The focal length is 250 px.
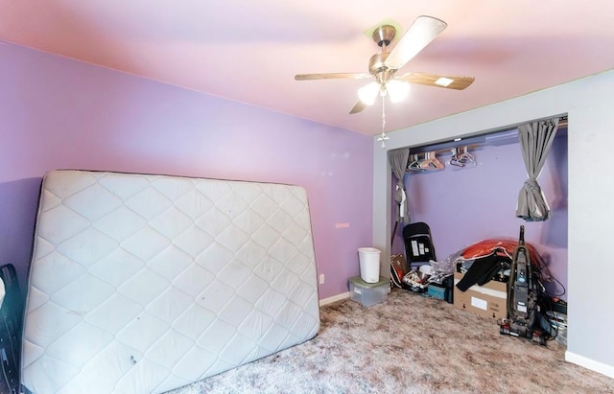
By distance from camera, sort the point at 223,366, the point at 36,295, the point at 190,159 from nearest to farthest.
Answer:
the point at 36,295
the point at 223,366
the point at 190,159

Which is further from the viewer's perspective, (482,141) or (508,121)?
(482,141)

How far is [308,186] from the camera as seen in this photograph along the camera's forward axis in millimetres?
3090

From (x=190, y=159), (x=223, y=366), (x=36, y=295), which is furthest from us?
(x=190, y=159)

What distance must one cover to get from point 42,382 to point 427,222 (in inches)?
177

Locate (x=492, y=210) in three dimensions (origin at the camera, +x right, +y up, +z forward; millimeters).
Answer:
(2560, -185, 3451)

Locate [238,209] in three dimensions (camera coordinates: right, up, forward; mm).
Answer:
(-594, -108, 2168)

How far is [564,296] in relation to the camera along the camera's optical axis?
2803mm

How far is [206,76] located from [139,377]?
2.23 meters

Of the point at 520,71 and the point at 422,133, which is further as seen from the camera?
the point at 422,133

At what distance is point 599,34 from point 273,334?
3.06 meters

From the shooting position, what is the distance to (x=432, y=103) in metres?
2.60

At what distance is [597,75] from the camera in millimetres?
2002

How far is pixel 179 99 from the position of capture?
227 cm

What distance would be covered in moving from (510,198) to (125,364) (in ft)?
14.2

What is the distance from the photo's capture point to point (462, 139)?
3.35 metres

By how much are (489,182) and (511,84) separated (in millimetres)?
1696

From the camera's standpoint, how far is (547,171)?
2961mm

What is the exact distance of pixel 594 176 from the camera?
6.60 feet

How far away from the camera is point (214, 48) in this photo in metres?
1.70

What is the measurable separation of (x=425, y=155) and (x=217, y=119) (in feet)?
10.0

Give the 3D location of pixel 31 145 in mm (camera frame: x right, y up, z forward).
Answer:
(-1910, 359, 1733)

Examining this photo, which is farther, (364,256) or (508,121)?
(364,256)
